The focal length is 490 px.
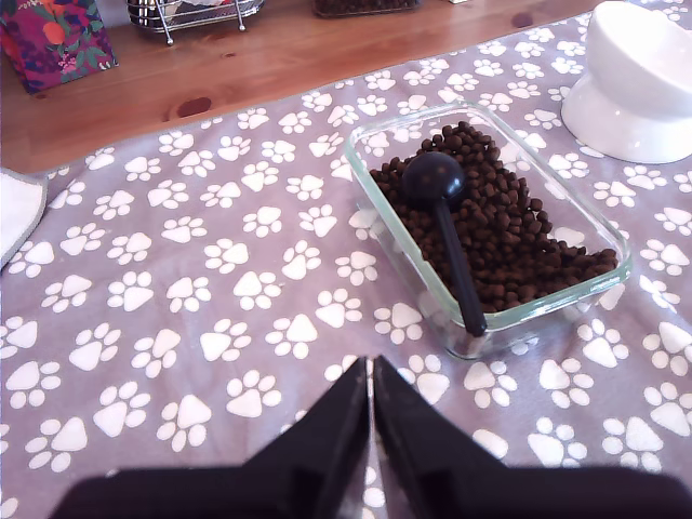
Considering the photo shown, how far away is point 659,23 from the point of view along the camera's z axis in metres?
0.441

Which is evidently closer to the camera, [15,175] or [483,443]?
[483,443]

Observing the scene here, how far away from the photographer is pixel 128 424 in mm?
280

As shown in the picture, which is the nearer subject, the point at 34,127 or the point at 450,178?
the point at 450,178

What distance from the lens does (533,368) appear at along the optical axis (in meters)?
0.299

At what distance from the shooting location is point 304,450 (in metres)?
0.085

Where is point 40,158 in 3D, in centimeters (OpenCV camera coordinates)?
(-27.8, -9.5, 43.6)

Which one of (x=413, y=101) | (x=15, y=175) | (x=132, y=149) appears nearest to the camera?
(x=15, y=175)

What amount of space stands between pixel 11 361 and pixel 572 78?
21.37 inches

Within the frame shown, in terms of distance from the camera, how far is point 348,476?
0.314ft

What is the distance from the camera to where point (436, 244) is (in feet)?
1.021

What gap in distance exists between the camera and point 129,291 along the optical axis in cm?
34.0

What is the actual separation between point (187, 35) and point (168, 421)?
0.475 m

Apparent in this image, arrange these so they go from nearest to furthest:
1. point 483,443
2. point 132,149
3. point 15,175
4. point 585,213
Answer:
point 483,443, point 585,213, point 15,175, point 132,149

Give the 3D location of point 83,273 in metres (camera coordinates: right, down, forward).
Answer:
(-0.192, 0.005, 0.351)

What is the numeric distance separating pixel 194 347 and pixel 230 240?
0.091 metres

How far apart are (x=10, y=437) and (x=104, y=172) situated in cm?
22.6

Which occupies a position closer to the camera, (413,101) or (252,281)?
(252,281)

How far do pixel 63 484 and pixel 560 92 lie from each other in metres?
0.514

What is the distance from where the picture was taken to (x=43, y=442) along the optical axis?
274 millimetres

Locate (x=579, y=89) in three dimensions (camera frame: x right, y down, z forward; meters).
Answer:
(0.203, -0.159, 0.443)

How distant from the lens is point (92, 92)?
50.3cm

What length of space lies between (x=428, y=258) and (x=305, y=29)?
1.331 feet
